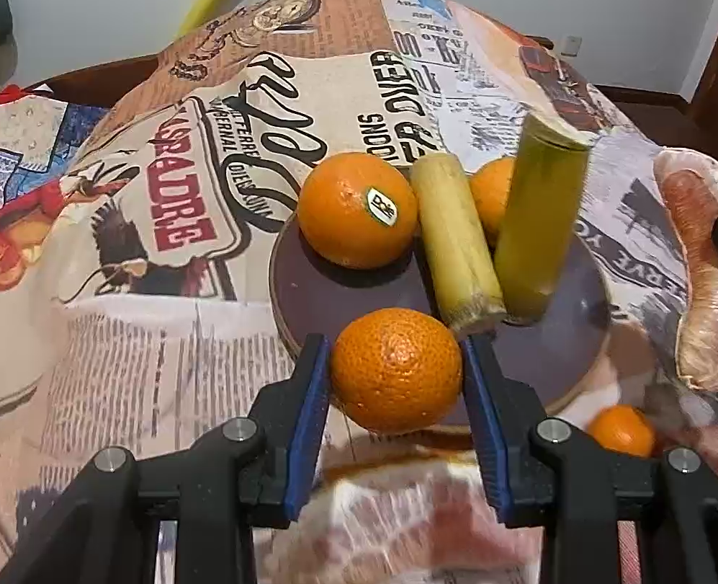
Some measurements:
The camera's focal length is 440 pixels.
8 inches: is pixel (438, 68) farther than that from the camera? Return JSON.
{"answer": true}
3 inches: is the mandarin located at (396, 369) farther than that from the camera? Return JSON.
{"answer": true}
5 inches: is the plate located at (320, 299) farther than that from the camera? Return JSON.
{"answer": true}
3.2 inches: is the small orange located at (622, 430) farther than that from the camera? Return JSON.
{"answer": true}
7 inches: is pixel (269, 71) farther than that from the camera? Return JSON.
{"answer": true}
20 inches: is the table located at (109, 346) farther than that from the camera? Return JSON.
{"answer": false}
Distance, the table located at (109, 346) to the plate located at (320, 299) in inches? Return JSON.
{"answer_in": 4.6}
I need to know: is pixel (670, 113) nearer the camera than pixel (423, 195) is? Return JSON.
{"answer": false}
